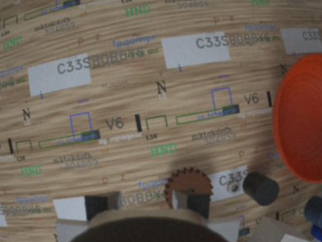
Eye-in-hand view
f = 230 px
Determine, in the wrist camera frame, whether the TCP must shift up or down to point straight at the bowl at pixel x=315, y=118.
Answer:
Up
Work out how far left or right the gear is from the claw. I need it in centimeters. Round it.
Answer:
5 centimetres to the right
From the wrist camera view, how far is the cylinder at pixel x=260, y=189 from the fingertips in centimeters? Round it.
Answer:
~15 centimetres
does the tool need to go right to center on the nut
Yes or no?
Answer:
Yes
